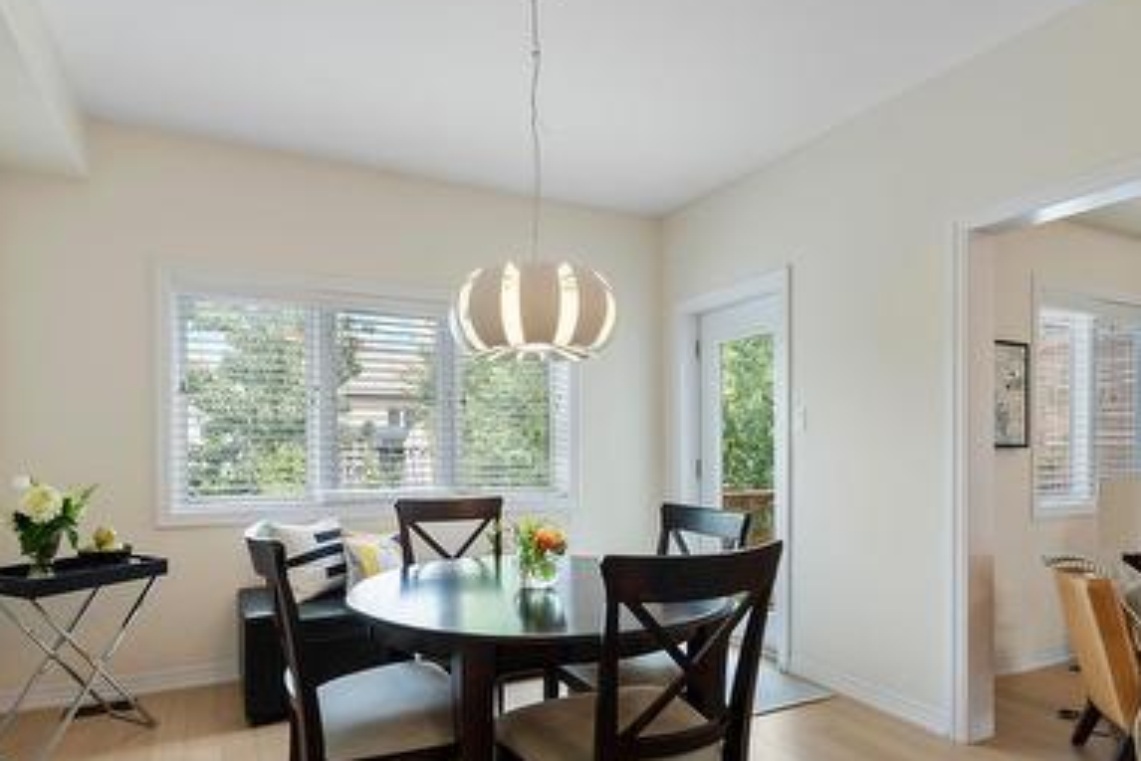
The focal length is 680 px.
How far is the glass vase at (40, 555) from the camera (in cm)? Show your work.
Endpoints: (42, 534), (42, 578)
Real size ≈ 17.0 cm
Apparent size = 578 - 534 = 44 px
Depth = focal length · real size / apparent size = 680 · 17.0 / 44 = 262.7 cm
